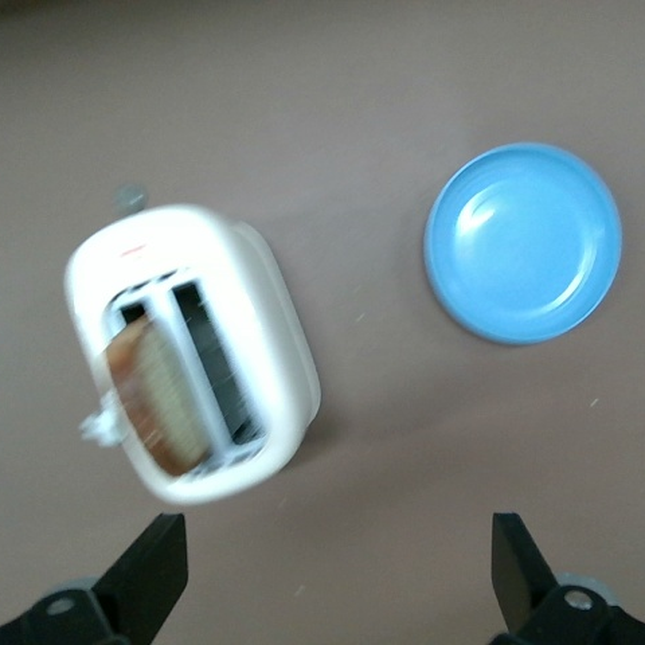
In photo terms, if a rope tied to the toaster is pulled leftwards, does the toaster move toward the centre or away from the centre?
away from the centre
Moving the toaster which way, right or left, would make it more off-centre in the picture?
left
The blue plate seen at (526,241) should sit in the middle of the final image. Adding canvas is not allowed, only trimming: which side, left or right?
left
